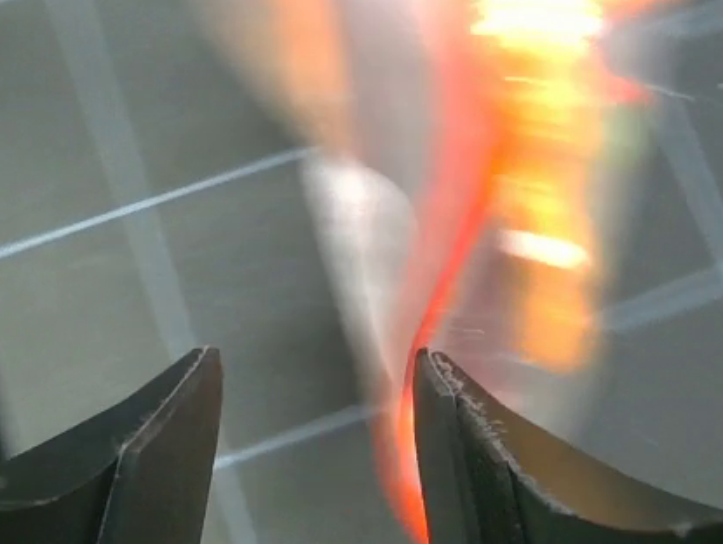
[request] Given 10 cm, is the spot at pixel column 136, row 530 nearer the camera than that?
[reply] Yes.
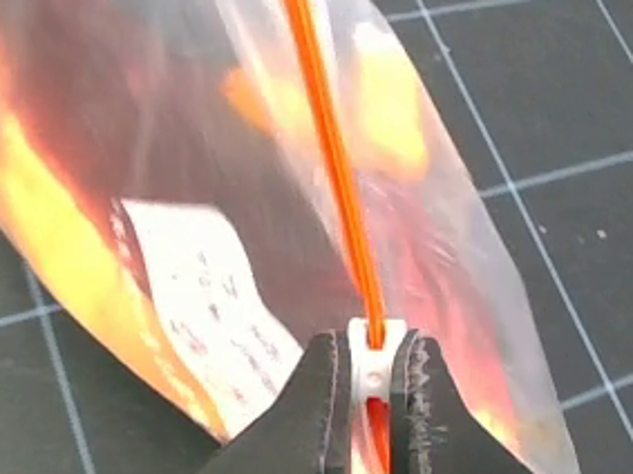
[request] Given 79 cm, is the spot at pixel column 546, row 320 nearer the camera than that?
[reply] Yes.
